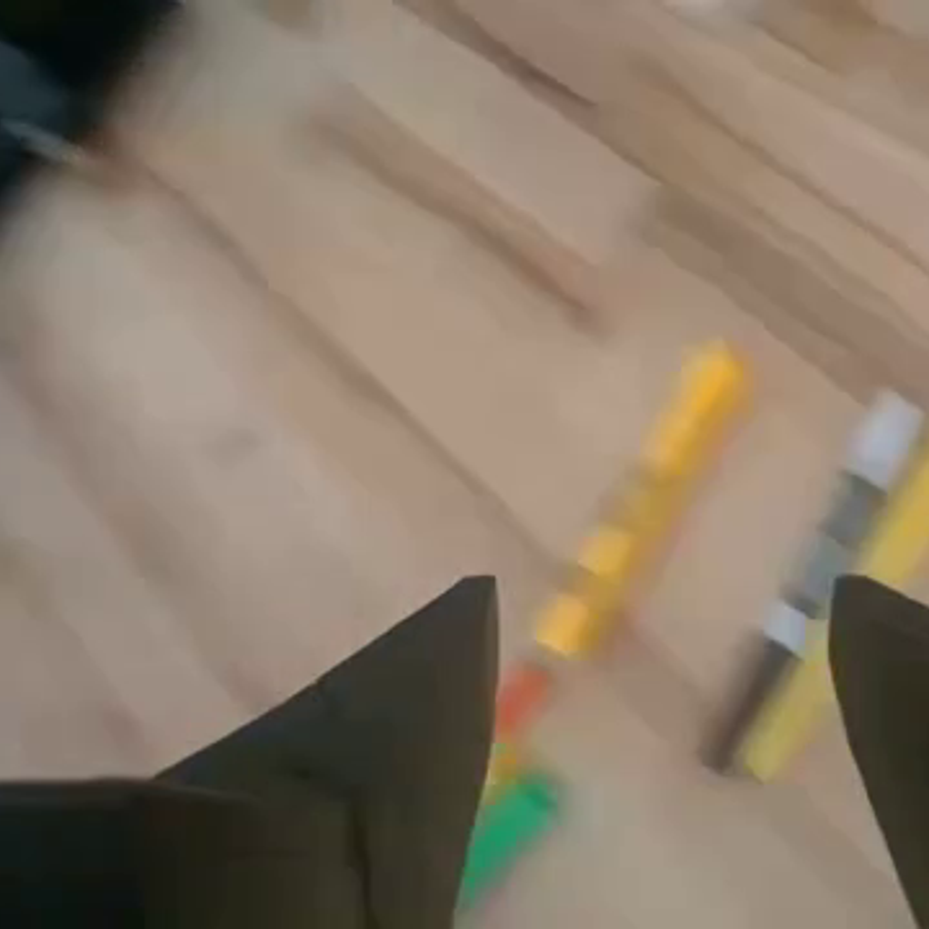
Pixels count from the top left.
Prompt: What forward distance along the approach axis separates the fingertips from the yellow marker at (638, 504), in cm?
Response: About 17.4 centimeters

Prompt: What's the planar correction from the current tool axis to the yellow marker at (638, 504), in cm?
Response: Right by 0.5 centimeters, down by 5.8 centimeters

